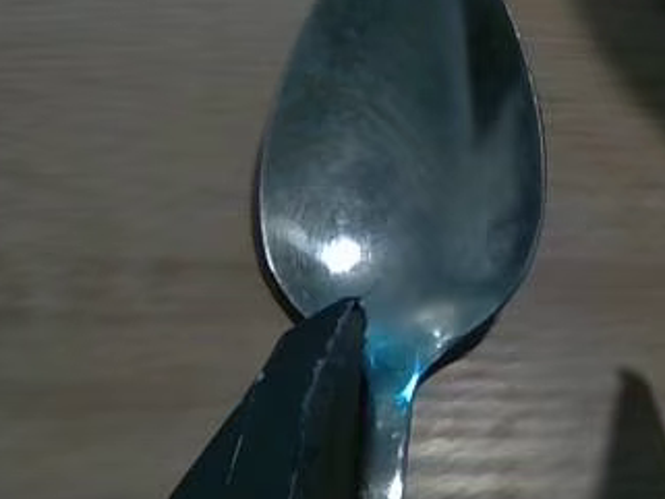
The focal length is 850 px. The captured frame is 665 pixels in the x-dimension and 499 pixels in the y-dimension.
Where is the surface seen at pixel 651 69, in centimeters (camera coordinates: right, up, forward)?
(5.0, 2.9, 12.8)

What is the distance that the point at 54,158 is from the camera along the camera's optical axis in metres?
0.116

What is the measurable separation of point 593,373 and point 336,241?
37mm

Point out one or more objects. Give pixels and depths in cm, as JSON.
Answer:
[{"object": "metal spoon", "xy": [398, 168], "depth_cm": 10.8}]

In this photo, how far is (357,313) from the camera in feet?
0.286

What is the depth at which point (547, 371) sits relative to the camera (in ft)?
0.349

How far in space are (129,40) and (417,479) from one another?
0.074 meters

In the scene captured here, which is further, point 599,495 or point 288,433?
point 599,495

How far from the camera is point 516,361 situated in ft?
0.354

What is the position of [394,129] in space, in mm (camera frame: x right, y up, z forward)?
(8, 16, 108)

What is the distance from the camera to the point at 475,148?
0.108 meters

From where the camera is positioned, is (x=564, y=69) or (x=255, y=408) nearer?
(x=255, y=408)

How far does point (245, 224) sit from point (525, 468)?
4.9 centimetres

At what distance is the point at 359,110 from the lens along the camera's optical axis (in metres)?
0.109

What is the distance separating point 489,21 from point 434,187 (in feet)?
0.082

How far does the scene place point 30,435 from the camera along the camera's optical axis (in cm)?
10.4

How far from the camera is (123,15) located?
0.413ft

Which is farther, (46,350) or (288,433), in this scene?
(46,350)
